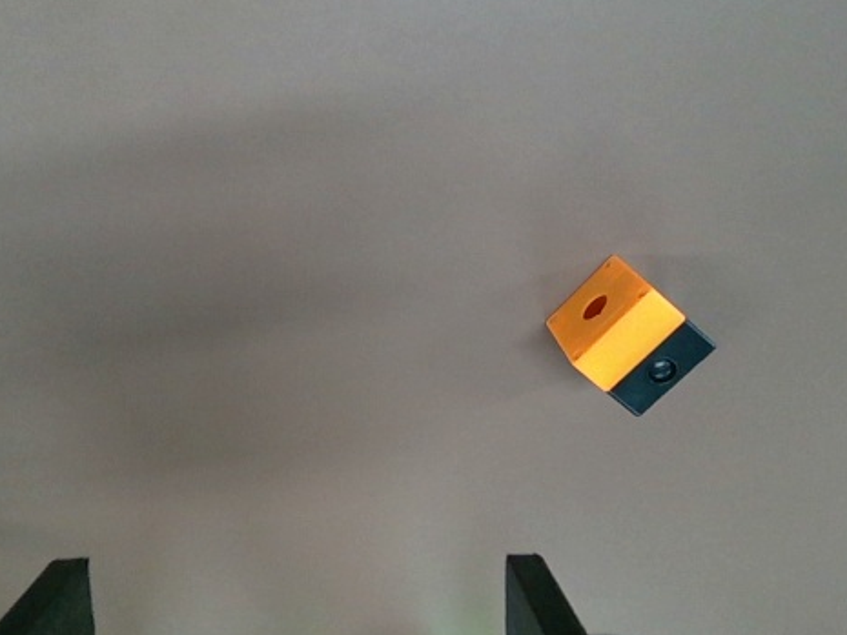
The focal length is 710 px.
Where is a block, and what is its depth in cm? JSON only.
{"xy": [622, 333], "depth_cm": 45.5}
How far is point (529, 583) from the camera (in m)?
0.14
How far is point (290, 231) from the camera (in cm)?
50.7
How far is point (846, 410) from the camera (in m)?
0.56
